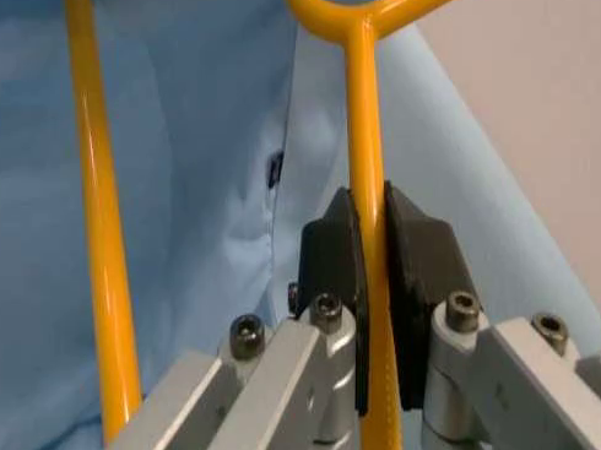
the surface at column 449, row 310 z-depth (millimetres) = 85
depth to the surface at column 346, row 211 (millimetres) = 117
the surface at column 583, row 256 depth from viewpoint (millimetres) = 500
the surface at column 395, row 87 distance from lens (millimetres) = 463
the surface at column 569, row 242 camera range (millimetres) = 506
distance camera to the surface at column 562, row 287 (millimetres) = 442
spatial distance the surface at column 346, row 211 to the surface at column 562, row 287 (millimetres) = 442
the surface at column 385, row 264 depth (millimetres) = 116
